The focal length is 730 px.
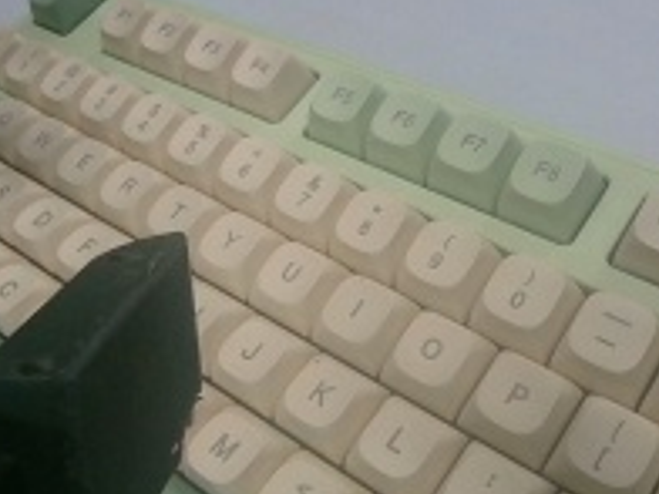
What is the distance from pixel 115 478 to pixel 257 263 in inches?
3.64

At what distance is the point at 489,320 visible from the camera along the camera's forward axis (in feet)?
0.460

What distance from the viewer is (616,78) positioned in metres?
0.215

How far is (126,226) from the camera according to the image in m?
0.188

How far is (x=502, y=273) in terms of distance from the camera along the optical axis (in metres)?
0.142

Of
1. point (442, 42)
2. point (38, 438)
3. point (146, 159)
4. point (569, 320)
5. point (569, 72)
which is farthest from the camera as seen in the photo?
point (442, 42)

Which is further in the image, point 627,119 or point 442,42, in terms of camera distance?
point 442,42

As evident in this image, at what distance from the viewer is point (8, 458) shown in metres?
0.070

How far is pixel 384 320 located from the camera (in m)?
0.147

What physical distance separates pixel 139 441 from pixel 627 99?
0.179 m

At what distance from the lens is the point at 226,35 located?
206 millimetres

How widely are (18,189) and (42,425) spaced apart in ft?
0.481

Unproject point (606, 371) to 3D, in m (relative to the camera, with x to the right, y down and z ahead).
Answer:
(0.050, 0.022, 0.126)

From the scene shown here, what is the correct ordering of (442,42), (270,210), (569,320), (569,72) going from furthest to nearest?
(442,42) > (569,72) > (270,210) > (569,320)

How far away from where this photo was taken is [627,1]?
0.768 feet

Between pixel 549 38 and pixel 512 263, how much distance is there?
0.391 feet

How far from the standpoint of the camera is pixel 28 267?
18.6 cm

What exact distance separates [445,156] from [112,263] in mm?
89

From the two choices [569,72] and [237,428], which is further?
[569,72]

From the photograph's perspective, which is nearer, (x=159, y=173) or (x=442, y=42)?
(x=159, y=173)

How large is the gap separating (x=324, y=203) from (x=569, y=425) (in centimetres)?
7.2

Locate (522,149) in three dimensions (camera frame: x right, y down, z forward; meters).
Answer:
(0.043, -0.021, 0.159)

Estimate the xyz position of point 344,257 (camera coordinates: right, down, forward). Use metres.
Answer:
(0.004, 0.002, 0.161)
